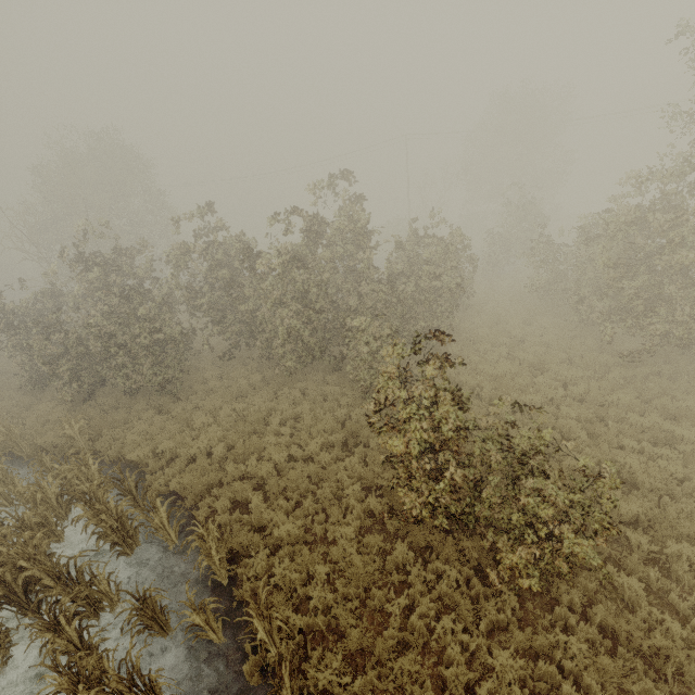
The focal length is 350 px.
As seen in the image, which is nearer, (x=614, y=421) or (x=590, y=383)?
(x=614, y=421)

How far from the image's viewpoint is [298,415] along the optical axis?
41.2ft

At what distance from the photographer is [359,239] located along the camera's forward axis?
14.4m

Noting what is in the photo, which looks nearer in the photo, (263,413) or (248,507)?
(248,507)

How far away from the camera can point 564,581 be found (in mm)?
6078

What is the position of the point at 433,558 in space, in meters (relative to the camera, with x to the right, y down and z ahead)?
(1.75, 4.28, 7.04)

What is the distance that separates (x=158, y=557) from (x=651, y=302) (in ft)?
54.9

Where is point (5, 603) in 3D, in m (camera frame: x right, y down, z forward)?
(-6.78, 5.07, 6.89)

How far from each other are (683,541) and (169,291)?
18.6 m

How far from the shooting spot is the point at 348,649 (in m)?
5.64

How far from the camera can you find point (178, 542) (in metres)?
8.44

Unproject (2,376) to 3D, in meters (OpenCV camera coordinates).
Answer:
(-19.13, 1.60, 19.28)

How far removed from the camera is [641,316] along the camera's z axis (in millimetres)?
11305

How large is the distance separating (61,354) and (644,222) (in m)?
21.3

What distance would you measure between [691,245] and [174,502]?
16064 millimetres

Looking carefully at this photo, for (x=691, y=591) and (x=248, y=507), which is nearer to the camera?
(x=691, y=591)

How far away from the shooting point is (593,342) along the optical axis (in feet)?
45.9

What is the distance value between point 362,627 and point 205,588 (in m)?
3.41

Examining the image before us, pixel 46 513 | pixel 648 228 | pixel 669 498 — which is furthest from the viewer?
pixel 648 228

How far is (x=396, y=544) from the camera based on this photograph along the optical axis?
712 centimetres

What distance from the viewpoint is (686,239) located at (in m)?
9.89

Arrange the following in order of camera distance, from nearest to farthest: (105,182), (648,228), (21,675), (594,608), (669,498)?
(594,608) → (21,675) → (669,498) → (648,228) → (105,182)
